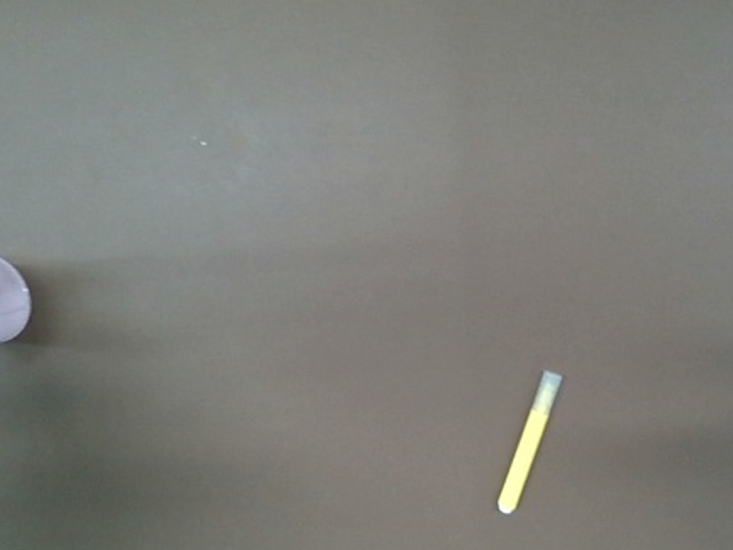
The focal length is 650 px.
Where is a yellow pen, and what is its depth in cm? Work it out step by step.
Pixel: (548, 382)
Edge pixels: (504, 511), (554, 372)
Size in pixels = √((554 − 504)² + (511 − 372)²) = 148 px
True size ≈ 13.4 cm
Distance from the camera = focal length × true size ÷ size in pixels = 650 × 13.4 ÷ 148 = 58.9 cm
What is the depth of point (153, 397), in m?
0.60
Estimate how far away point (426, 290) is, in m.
0.55
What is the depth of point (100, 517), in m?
0.63
